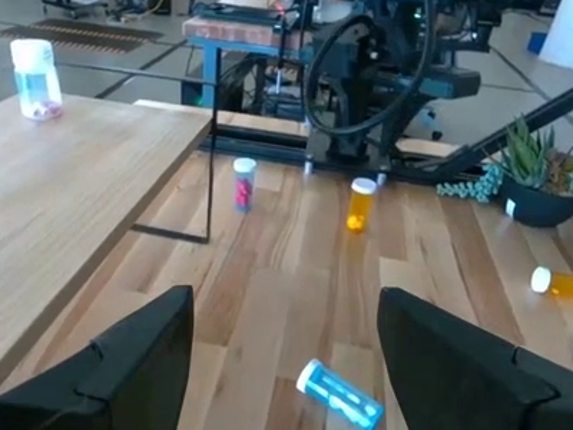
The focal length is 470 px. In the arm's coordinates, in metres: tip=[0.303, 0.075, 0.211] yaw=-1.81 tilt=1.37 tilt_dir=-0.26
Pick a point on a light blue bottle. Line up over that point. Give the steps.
Light blue bottle: pixel (321, 383)
Spot straight below the gripper: below the image
Error right in the image ~ 0.056 m
Error up in the image ~ 0.156 m
Image right, in the arm's axes = (cos(yaw), sin(yaw)) = (cos(-1.81), sin(-1.81)) = (-0.237, -0.972)
Image up, in the arm's axes = (-sin(yaw), cos(yaw)) = (0.972, -0.237)
Move = error right * image right + error up * image up = 0.056 * (-0.237, -0.972) + 0.156 * (0.972, -0.237) = (0.138, -0.091) m
New position = tip + move = (0.303, 0.075) + (0.138, -0.091) = (0.441, -0.016) m
Length of the move = sqrt(0.138**2 + (-0.091)**2) = 0.165 m
Lined up already (within 0.02 m)? 0.165 >= 0.02, so no
